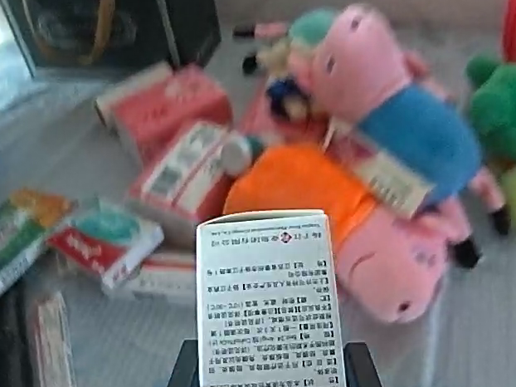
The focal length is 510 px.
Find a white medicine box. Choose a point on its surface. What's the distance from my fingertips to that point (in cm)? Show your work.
Where the fingertips would meet: at (279, 365), depth ≈ 12.9 cm
White medicine box: at (270, 330), depth ≈ 10.5 cm
Forward = object depth − fingertip depth = 10.5 − 12.9 = -2.4 cm
Right of the fingertips ≈ -0.2 cm
Down from the fingertips ≈ -1.5 cm
Straight-line distance = √(forward² + right² + down²) = √((-2.4)² + (-0.2)² + (-1.5)²) = 2.8 cm
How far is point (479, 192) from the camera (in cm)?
43.4
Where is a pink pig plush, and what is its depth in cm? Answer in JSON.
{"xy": [386, 105], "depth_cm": 41.6}
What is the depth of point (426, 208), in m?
0.407
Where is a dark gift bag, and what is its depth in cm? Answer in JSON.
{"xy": [112, 10], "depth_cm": 56.7}
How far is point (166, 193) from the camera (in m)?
0.451
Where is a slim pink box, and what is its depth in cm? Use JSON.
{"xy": [55, 350], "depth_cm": 40.7}
